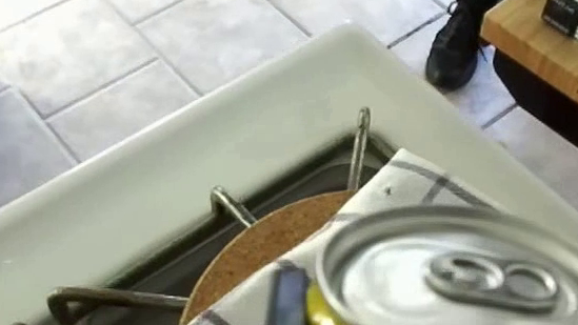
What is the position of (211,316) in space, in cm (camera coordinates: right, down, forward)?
(-3.4, 6.7, 33.4)

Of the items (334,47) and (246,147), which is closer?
(246,147)

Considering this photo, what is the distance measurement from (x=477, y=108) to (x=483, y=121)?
41mm

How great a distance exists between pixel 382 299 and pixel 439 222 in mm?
32

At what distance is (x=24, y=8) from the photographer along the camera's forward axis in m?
1.996

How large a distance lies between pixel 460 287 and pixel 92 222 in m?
0.324

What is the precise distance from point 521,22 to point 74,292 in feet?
1.909

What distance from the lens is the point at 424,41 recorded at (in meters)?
1.919

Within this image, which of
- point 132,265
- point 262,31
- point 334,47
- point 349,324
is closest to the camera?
point 349,324

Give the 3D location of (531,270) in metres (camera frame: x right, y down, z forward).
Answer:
(0.047, 0.021, 0.148)

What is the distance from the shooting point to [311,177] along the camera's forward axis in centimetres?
45.7

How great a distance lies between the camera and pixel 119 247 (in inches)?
16.77

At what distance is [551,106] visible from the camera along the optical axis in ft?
2.652

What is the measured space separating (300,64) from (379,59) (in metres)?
0.051

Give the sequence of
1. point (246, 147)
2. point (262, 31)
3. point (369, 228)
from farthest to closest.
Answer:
point (262, 31) → point (246, 147) → point (369, 228)

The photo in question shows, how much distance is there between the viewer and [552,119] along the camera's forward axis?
0.817 m

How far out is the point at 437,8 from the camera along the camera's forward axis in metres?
1.994

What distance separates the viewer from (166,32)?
1937mm

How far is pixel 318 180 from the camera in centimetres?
45.6

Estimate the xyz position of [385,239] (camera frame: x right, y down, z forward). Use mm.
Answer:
(20, 16, 159)

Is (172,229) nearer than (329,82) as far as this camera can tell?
Yes

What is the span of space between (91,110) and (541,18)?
47.08 inches
